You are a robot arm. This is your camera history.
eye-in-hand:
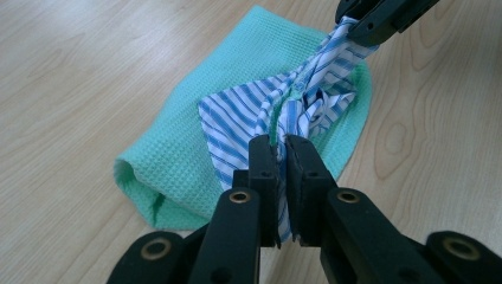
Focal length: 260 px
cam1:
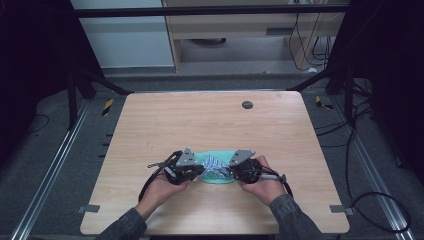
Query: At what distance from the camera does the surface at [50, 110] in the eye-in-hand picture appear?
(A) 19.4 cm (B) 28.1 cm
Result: A
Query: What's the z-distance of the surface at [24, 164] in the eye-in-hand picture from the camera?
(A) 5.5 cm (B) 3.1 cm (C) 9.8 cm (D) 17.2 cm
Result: D
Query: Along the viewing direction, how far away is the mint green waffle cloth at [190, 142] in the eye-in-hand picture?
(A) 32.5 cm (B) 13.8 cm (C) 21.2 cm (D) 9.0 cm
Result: B
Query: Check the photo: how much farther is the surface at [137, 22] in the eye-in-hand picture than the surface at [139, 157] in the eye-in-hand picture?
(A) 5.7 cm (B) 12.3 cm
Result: B
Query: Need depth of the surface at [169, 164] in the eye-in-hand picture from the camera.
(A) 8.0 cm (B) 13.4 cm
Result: B
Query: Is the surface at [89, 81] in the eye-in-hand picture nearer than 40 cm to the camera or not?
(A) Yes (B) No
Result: A
